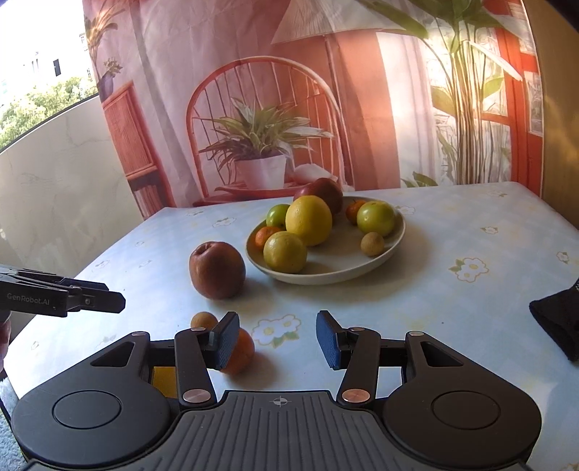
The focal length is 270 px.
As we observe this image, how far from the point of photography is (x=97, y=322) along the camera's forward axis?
30.5cm

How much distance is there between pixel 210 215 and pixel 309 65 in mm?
386

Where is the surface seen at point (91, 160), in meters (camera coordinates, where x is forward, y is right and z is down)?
(0.852, -0.749, -0.372)

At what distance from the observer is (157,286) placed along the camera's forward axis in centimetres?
34.8

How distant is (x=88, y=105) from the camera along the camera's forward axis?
0.76m

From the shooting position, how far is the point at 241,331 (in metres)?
0.20

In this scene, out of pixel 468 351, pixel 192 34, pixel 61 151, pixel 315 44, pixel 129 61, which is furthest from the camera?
pixel 61 151

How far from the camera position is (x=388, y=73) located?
42.6 cm

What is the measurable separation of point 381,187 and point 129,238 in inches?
23.60

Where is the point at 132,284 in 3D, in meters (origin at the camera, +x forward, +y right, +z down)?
(0.371, -0.223, 0.049)

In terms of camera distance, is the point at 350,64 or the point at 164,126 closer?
the point at 350,64

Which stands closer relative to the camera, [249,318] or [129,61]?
[249,318]

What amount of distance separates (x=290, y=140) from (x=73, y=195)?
897 mm

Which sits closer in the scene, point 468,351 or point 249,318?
point 468,351

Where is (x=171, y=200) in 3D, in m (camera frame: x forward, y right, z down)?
(0.793, -0.333, -0.164)

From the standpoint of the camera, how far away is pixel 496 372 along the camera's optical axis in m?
0.13

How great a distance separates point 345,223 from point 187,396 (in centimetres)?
33.7

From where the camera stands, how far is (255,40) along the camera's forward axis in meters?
0.46

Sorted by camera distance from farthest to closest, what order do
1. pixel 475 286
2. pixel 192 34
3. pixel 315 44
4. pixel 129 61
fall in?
pixel 129 61
pixel 192 34
pixel 315 44
pixel 475 286

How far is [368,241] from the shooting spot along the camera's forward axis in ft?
0.91

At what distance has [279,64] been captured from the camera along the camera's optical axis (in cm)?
47.8

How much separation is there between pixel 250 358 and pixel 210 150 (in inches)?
23.77

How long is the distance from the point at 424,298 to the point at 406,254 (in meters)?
0.07
